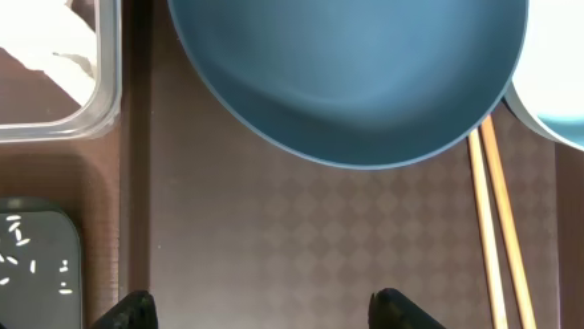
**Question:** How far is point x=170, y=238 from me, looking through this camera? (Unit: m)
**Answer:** 0.241m.

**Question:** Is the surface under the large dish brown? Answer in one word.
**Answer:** Yes

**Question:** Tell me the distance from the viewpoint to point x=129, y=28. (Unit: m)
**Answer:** 0.239m.

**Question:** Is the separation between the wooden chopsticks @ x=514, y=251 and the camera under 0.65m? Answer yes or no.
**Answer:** Yes.

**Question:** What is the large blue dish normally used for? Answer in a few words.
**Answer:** Holding or serving food

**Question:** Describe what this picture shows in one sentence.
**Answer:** A large blue dish sits on a brown checkered surface with two thin wooden sticks and part of another dish on the right, a clear container with something white in it at the upper left, and a dark object with small white marks at the lower left.

